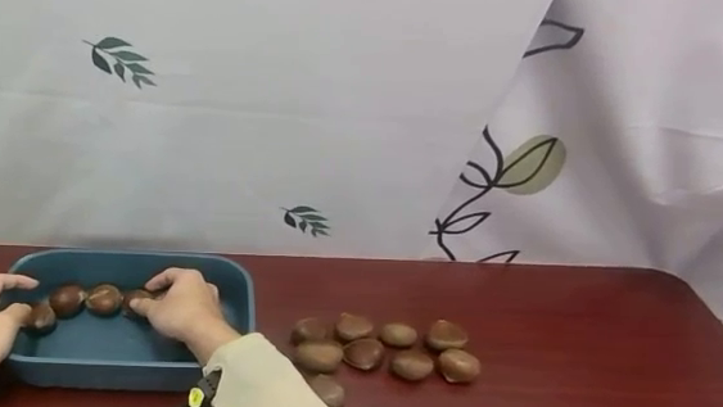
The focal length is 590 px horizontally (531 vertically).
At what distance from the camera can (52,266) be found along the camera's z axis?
55.2 centimetres

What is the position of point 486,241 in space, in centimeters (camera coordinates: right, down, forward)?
(14.8, 5.3, 76.9)

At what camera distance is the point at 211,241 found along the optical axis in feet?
2.232

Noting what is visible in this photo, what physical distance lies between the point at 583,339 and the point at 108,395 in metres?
0.514

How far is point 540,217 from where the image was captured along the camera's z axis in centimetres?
75.0

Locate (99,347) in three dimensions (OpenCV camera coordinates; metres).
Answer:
(-0.257, 0.155, 0.537)

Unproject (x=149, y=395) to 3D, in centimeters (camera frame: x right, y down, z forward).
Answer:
(-19.2, 19.4, 50.1)

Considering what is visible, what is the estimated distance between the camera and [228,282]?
1.971 ft

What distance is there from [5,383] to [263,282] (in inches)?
12.72

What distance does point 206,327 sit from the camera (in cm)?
47.7

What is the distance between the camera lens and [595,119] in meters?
0.668

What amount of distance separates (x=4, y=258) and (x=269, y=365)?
40.6 cm

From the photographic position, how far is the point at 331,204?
27.16 inches

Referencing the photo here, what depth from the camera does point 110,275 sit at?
1.901 feet

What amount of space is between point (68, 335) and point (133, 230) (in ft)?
0.514

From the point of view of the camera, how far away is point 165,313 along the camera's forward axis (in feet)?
1.616

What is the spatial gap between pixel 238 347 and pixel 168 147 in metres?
0.262
